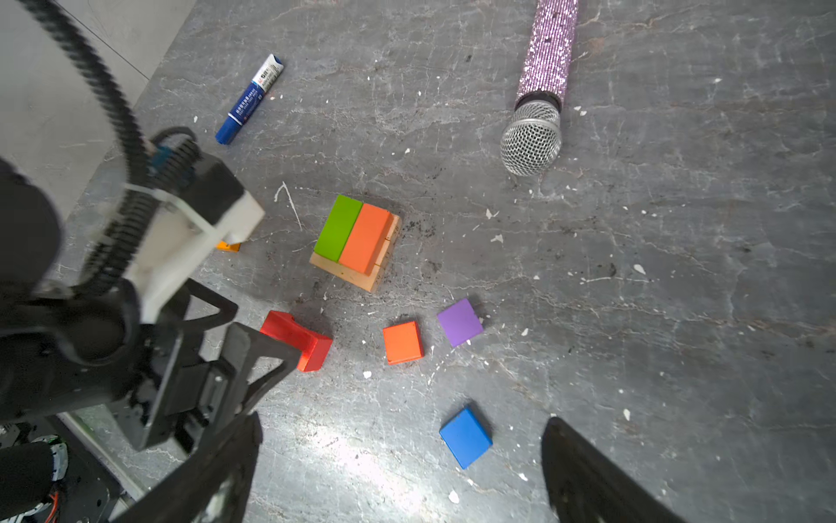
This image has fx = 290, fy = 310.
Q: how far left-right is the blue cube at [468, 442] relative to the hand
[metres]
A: 0.054 right
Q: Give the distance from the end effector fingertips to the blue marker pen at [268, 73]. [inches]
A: 17.4
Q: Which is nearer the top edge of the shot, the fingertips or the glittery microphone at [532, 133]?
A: The glittery microphone at [532, 133].
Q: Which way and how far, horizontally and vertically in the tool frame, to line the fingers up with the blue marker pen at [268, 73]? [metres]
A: 0.169 left, 0.122 up
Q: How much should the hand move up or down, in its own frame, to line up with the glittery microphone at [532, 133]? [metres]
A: 0.068 up
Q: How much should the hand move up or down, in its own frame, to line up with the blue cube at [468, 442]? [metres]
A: 0.128 down
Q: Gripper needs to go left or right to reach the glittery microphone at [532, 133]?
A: right
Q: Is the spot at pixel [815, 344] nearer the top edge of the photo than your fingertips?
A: Yes.
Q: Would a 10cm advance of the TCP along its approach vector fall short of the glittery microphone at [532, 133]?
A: Yes.
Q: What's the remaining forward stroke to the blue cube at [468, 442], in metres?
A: 0.079
